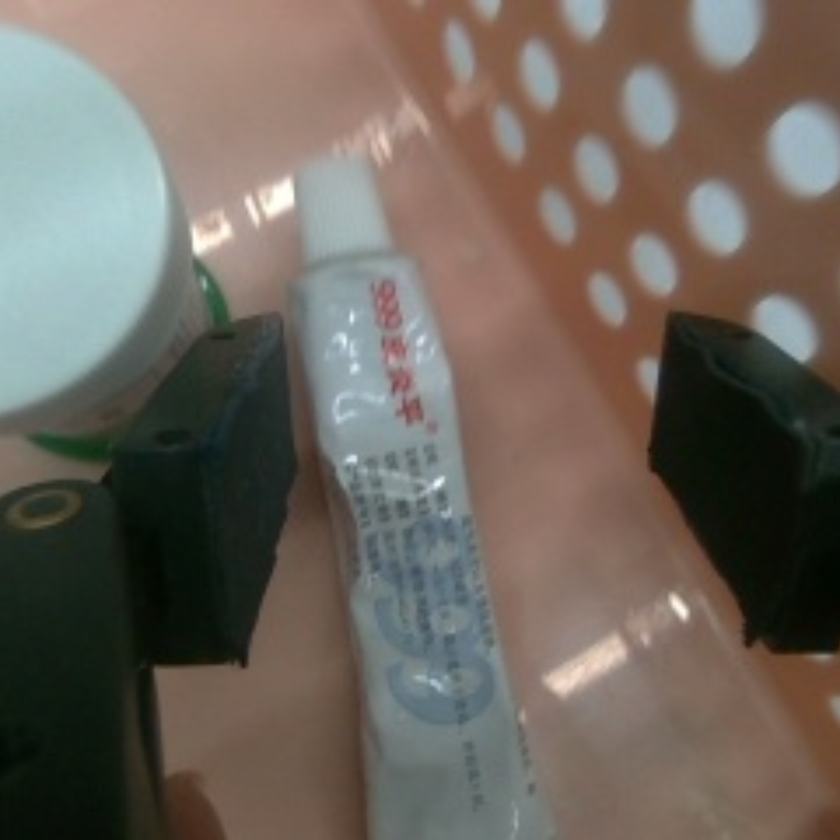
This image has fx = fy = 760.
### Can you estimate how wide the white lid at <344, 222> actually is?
12 mm

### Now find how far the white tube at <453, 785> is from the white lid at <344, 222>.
86 mm

